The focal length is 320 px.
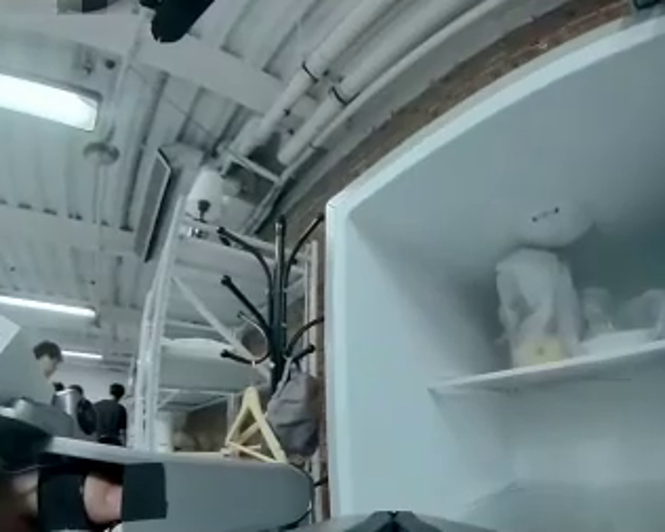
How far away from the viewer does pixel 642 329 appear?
0.255 metres

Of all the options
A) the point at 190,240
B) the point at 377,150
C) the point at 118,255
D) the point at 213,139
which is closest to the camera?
the point at 190,240

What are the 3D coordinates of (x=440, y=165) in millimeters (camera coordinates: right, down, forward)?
(115, -116, 345)

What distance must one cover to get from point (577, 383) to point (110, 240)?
358.5 cm

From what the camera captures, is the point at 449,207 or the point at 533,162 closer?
the point at 533,162

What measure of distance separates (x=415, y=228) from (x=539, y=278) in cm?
19.2

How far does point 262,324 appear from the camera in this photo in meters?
0.775

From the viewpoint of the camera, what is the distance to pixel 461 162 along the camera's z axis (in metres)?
0.337

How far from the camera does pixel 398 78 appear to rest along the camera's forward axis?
4.508ft

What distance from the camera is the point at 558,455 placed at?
1.362 feet

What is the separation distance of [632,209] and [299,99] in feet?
4.635

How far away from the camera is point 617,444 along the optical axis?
13.51 inches

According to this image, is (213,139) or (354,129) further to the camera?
(213,139)

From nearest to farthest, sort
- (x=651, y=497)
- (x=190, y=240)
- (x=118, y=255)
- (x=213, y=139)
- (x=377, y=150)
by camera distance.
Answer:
(x=651, y=497)
(x=190, y=240)
(x=377, y=150)
(x=213, y=139)
(x=118, y=255)

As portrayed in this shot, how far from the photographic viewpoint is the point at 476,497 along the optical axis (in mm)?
376

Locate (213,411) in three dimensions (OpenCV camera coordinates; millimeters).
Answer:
(-974, 1088, 2313)

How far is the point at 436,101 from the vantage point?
127.6 cm

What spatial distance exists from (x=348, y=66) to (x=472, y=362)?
4.413ft

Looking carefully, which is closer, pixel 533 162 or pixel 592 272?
pixel 533 162

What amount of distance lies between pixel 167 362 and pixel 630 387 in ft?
4.431

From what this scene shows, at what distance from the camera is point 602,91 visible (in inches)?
8.84

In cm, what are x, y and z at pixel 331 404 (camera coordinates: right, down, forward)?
(-0.5, 15.3, 33.4)

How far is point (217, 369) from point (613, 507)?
1350mm
